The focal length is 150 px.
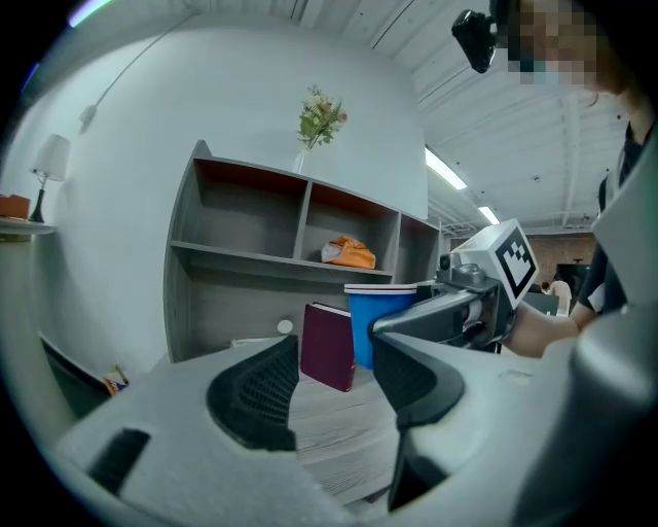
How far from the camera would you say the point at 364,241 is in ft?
1.95

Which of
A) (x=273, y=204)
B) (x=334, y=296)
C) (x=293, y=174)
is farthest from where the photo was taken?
(x=334, y=296)

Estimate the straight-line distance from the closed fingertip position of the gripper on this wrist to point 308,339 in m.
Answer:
0.35

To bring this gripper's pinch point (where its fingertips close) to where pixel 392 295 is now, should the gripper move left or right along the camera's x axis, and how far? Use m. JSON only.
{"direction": "right", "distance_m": 0.044}

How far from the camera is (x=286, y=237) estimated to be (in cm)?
48.3

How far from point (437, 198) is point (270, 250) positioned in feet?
12.66

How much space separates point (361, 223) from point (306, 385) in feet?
1.88

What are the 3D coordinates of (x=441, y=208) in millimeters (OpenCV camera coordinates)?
(2767, -1358, 3324)

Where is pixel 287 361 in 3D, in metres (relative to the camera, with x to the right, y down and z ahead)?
(-0.025, 0.055, 0.076)

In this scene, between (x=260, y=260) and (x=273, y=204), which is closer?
(x=260, y=260)

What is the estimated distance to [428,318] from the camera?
0.10 meters

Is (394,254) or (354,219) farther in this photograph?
(354,219)

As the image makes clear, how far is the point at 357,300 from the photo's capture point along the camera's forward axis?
139 mm

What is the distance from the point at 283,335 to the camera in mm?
492

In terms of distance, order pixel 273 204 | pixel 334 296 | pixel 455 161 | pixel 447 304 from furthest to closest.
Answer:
pixel 455 161 → pixel 334 296 → pixel 273 204 → pixel 447 304

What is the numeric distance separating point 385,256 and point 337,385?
435 mm

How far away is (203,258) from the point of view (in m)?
0.38

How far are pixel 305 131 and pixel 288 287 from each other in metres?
0.49

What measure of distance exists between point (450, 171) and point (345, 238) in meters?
2.19

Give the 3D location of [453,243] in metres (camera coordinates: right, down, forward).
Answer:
(4.209, -0.650, 4.528)

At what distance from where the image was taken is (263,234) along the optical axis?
455mm

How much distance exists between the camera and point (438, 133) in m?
1.44

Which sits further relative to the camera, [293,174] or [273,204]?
[273,204]

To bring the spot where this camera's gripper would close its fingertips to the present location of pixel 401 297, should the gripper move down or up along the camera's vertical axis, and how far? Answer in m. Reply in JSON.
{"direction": "up", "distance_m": 0.022}

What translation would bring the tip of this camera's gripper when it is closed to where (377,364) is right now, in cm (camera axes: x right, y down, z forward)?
(2.1, 1.1, -2.5)

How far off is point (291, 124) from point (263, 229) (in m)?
0.43

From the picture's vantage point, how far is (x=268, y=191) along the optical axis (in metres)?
0.45
